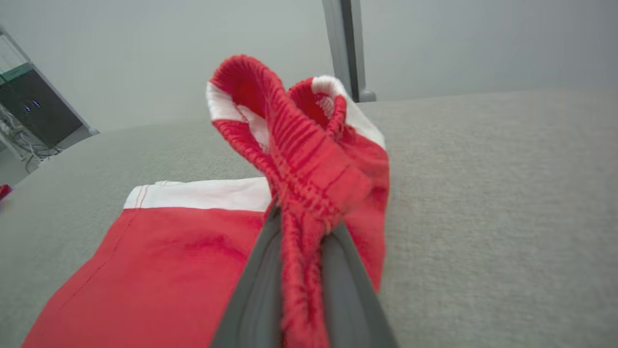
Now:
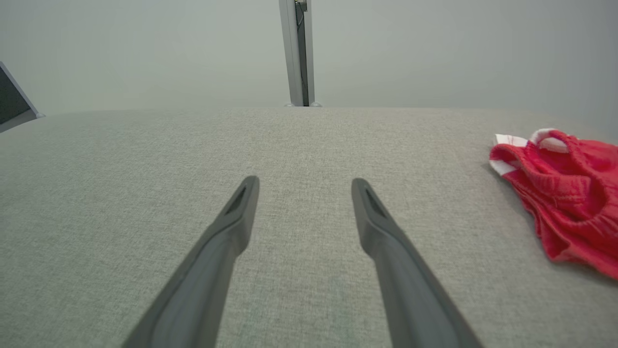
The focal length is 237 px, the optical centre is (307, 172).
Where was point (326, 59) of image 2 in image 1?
[378, 33]
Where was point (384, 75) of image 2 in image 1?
[456, 43]
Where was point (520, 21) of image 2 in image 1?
out of view
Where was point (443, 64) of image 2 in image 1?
[540, 20]
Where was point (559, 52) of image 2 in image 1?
out of view
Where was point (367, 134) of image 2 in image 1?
[477, 147]
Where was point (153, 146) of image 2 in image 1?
[189, 179]
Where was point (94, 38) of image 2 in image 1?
[126, 47]
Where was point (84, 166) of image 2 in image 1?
[116, 211]
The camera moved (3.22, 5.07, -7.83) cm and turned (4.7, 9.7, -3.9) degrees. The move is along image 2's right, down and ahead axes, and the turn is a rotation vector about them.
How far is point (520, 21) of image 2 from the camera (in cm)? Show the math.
In image 1: out of view, so can't triangulate
Depth ≈ 48.8 cm
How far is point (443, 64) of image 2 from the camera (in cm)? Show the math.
In image 1: (540, 20)
Lens distortion: too large to triangulate
Depth ≈ 56.6 cm
